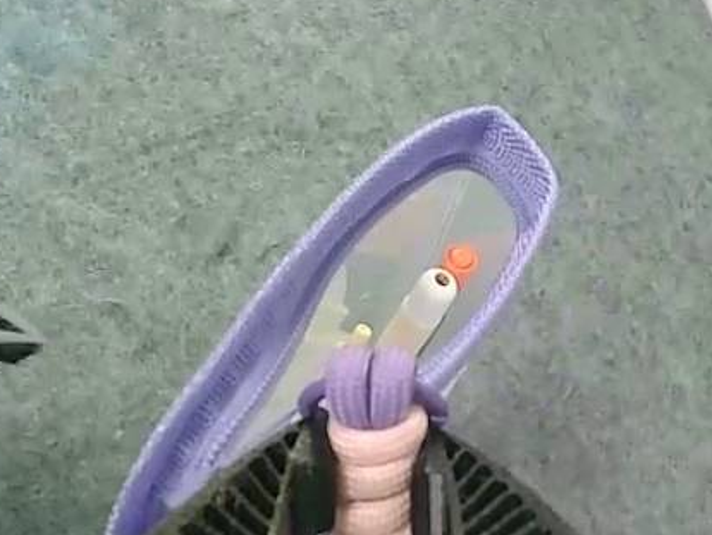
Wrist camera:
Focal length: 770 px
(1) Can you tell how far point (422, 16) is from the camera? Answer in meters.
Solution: 0.443
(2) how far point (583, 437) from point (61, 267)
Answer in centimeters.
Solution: 25.5
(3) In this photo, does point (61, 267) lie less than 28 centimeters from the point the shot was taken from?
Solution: no
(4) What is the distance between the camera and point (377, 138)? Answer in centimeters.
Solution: 41.0
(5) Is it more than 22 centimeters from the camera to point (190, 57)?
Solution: yes
